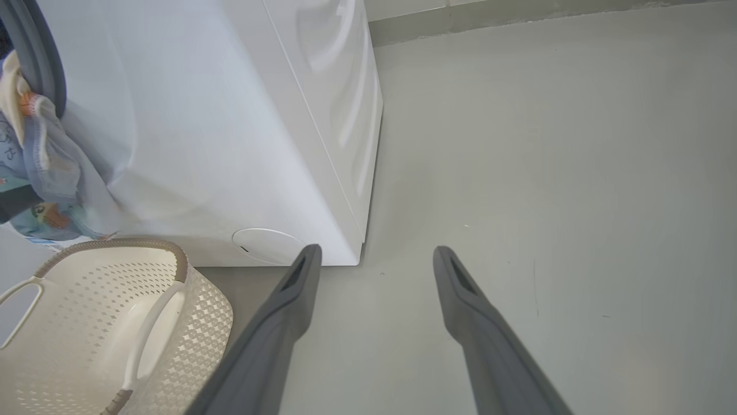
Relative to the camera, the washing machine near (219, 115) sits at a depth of 204 mm.
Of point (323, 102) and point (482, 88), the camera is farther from point (482, 88).
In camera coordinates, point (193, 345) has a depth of 321 mm.
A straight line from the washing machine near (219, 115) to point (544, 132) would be 497 mm long.
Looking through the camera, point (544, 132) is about 482 mm away.
